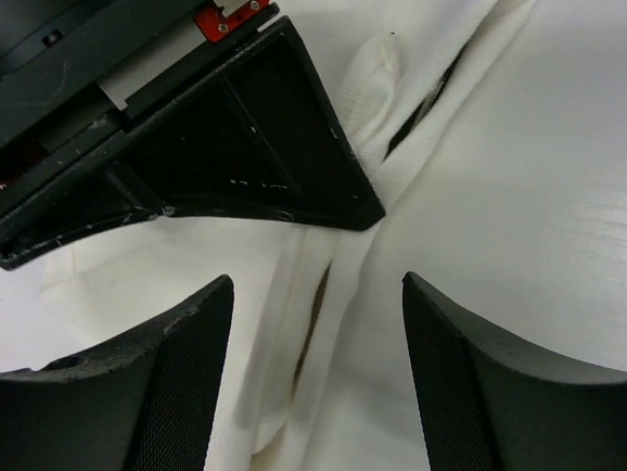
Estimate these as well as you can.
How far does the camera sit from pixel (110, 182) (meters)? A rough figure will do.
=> 0.12 meters
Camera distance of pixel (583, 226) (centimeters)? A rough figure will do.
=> 14 centimeters
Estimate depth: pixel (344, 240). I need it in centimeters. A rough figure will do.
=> 18 centimeters
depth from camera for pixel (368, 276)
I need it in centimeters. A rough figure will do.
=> 18 centimeters
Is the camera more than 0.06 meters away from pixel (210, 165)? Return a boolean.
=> True
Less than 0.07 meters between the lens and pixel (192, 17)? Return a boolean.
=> False
